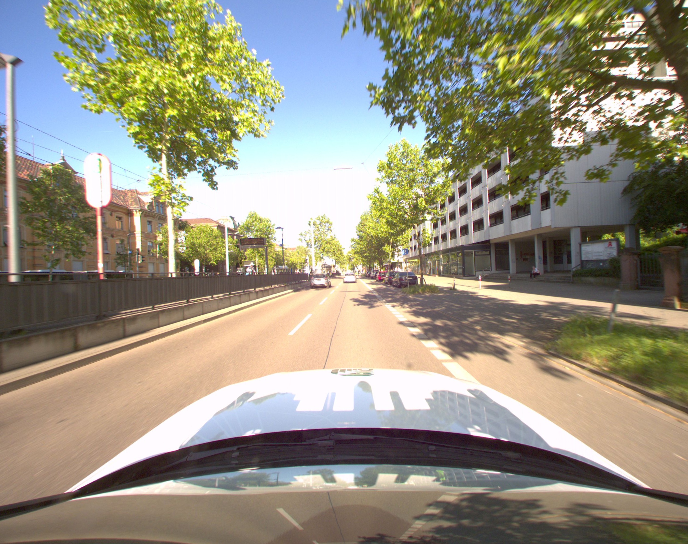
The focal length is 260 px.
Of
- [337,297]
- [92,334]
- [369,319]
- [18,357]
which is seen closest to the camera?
[18,357]

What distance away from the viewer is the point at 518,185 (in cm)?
535

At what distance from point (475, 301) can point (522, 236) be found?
19.5 meters

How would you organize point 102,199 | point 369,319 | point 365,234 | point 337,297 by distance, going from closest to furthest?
point 102,199 → point 369,319 → point 337,297 → point 365,234

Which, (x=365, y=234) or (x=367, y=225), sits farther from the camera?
(x=365, y=234)

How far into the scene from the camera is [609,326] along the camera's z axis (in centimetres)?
484

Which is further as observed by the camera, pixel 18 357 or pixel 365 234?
pixel 365 234

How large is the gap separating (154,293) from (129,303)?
0.78m

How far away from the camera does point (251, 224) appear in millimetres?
45384

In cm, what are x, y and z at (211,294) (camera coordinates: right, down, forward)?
(-491, 81, 972)

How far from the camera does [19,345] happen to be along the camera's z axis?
4025 millimetres

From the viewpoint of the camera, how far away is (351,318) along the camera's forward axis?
8.09 metres

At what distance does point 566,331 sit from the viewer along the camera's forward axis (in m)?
5.05

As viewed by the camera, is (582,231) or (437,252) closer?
(582,231)

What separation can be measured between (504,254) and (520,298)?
23.0 metres

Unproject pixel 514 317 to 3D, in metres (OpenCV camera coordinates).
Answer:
(4.92, 1.30, 7.41)

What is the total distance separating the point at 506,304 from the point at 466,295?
13.3 ft

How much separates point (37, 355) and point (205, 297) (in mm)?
5083

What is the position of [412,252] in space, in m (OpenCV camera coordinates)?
(17.67, -5.07, 66.09)

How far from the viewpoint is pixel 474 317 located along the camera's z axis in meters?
7.73

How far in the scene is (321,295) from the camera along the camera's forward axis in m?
16.2

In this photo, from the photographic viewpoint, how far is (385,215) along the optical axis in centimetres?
1861

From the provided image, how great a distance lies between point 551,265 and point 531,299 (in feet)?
70.9
